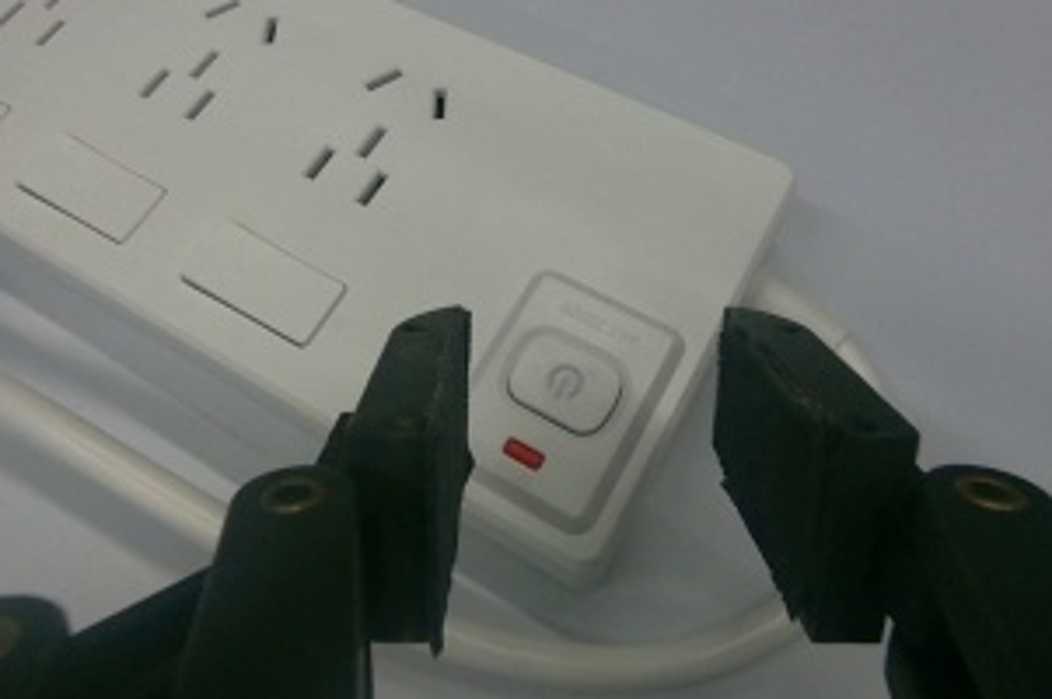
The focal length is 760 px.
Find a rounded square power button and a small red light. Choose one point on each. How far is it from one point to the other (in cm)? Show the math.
Rounded square power button: pixel (567, 386), depth ≈ 12.6 cm
Small red light: pixel (526, 456), depth ≈ 12.2 cm
Difference across the image ≈ 1.3 cm
Depth difference = 12.6 − 12.2 = 0.4 cm
Distance = √(difference across the image² + depth difference²) = √(1.3² + 0.4²) = 1.4 cm
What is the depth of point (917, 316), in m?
0.156
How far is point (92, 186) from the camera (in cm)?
14.9
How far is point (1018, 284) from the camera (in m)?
0.158
